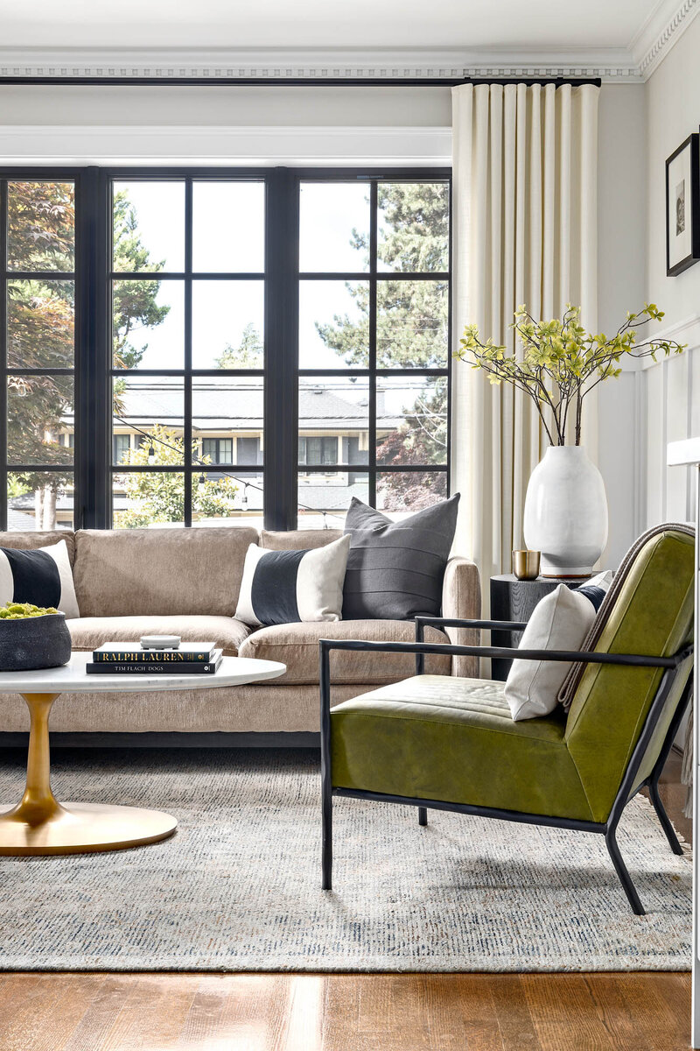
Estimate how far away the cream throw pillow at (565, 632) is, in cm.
218.0
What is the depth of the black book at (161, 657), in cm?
243.4
